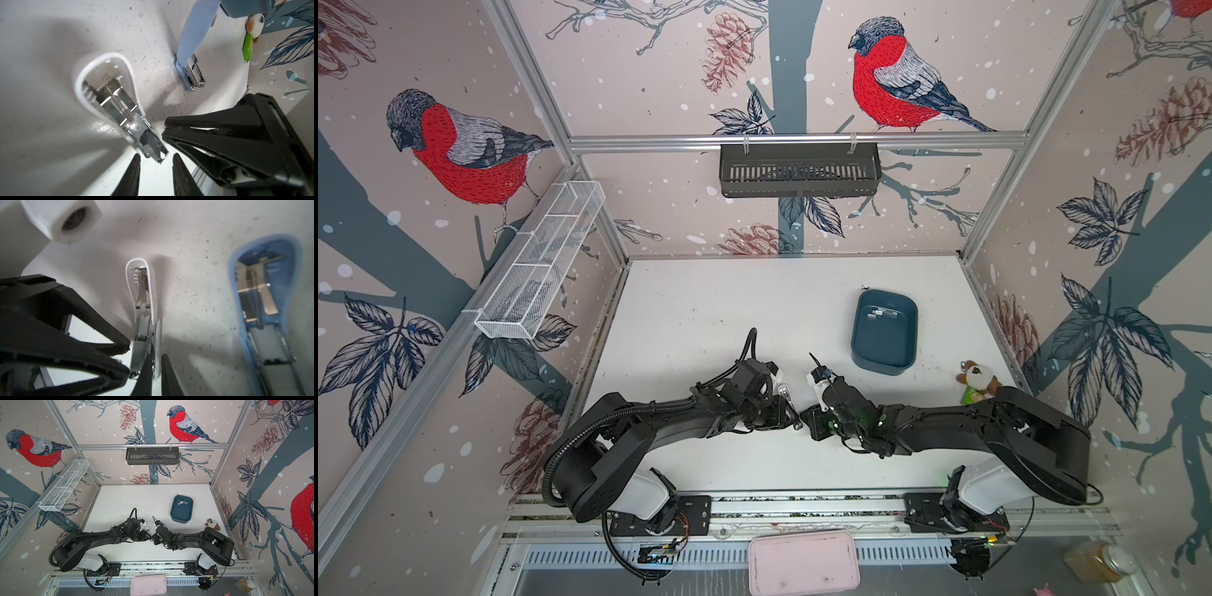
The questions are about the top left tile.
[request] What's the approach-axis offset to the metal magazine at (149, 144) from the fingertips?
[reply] 0.8 cm
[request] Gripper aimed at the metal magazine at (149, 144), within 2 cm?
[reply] Yes
